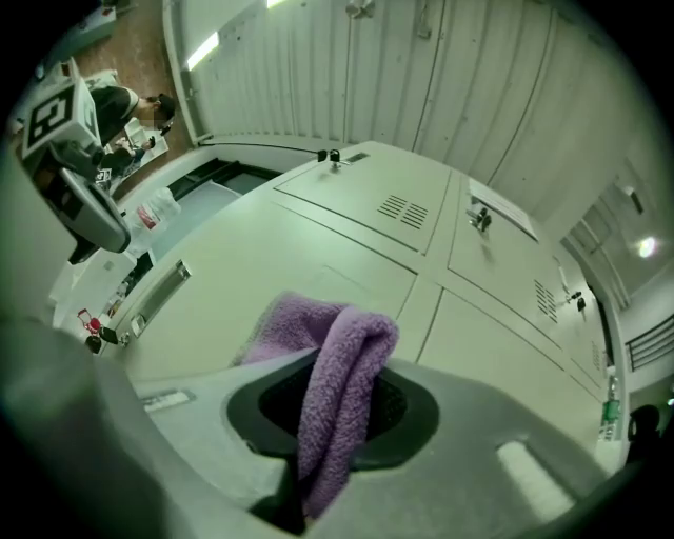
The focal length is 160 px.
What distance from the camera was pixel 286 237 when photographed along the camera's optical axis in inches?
7.20

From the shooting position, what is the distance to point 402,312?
5.38 inches

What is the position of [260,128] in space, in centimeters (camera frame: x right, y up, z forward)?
(-117.4, 214.1, 181.6)

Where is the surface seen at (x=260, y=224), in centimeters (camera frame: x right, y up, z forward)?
(-10.2, 5.9, 19.6)

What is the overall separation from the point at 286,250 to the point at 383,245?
0.364 ft

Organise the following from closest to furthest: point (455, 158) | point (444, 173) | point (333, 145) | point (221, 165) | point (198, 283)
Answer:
1. point (198, 283)
2. point (444, 173)
3. point (455, 158)
4. point (333, 145)
5. point (221, 165)

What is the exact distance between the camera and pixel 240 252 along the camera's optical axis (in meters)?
0.169

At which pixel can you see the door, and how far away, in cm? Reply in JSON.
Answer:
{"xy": [243, 263], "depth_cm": 16.0}

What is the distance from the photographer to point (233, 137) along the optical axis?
6.939ft

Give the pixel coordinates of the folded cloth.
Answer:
(340, 362)

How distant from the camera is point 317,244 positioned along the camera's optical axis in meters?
0.178

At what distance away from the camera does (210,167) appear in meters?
2.390

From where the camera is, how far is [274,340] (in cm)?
12.1

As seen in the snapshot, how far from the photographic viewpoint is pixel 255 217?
205 mm

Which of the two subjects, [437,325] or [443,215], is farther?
[443,215]

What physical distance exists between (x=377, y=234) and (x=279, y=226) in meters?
0.124

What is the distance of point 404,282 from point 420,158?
1.526ft

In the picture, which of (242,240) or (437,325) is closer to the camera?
(437,325)

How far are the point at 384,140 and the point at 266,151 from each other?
4.954ft
